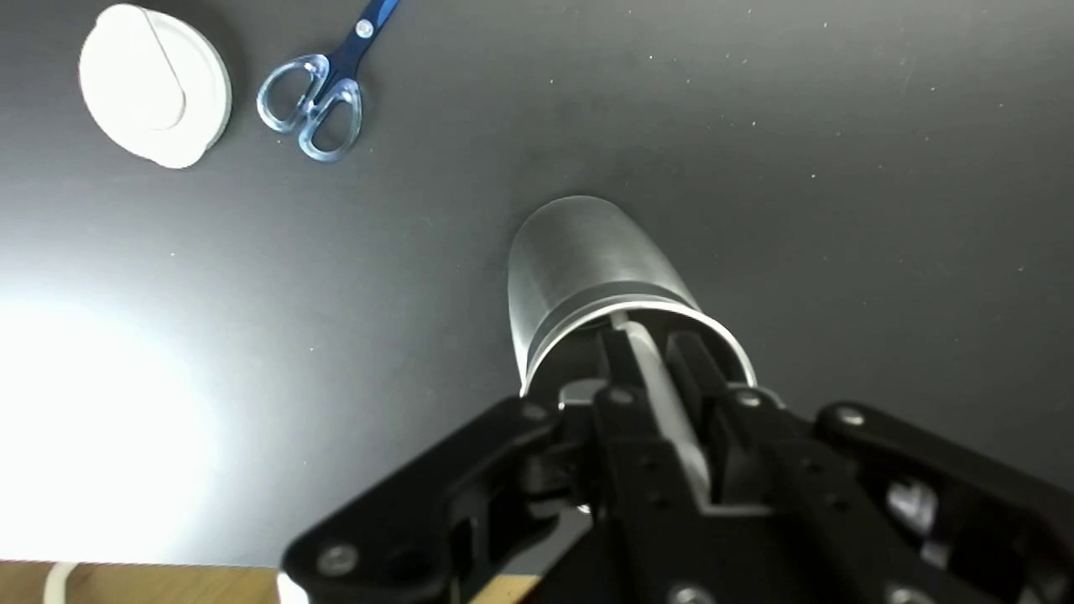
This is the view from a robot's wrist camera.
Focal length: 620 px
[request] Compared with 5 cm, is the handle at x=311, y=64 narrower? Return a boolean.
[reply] True
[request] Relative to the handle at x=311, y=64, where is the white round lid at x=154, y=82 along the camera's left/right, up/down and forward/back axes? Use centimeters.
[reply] Left: 9.3 cm, down: 1.5 cm, back: 0.9 cm
